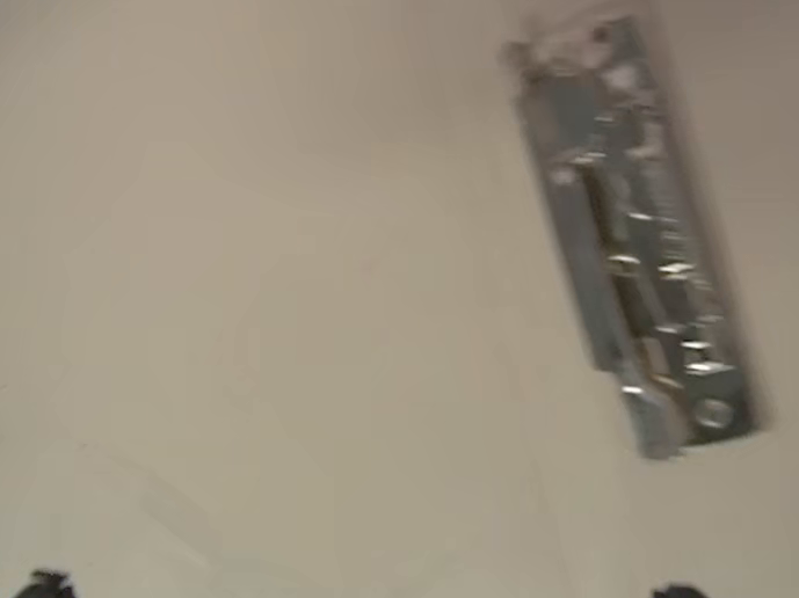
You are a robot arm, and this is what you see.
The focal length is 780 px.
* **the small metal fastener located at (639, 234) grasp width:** 35 mm
